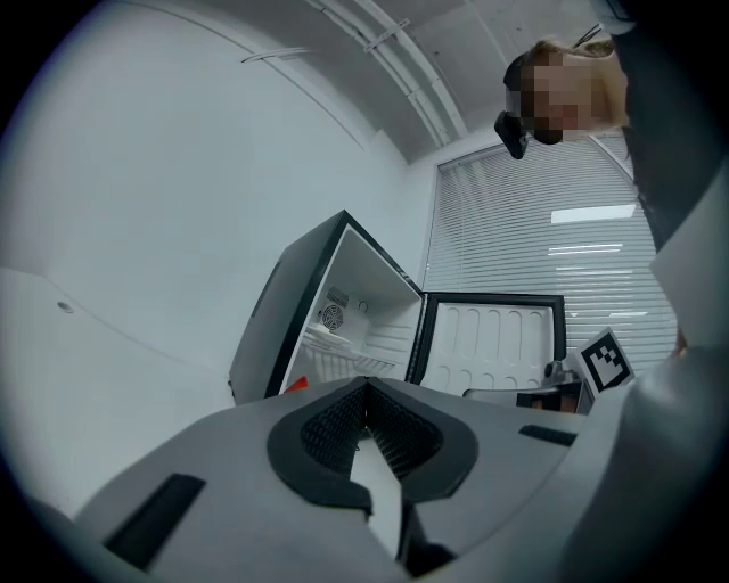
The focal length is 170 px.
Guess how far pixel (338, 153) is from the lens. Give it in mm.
799 millimeters

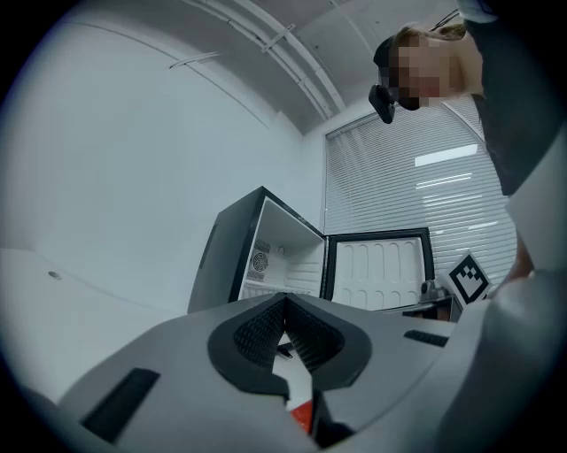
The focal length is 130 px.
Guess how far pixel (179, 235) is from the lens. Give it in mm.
479 millimeters

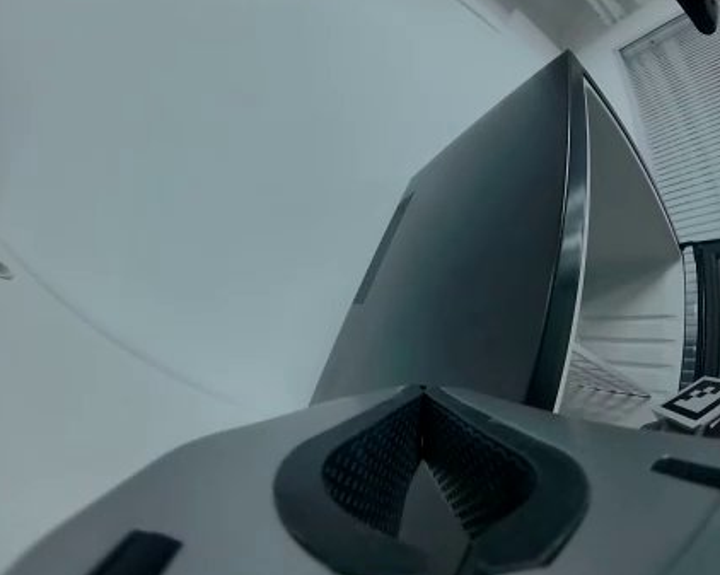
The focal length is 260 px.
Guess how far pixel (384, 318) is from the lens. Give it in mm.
266 millimeters

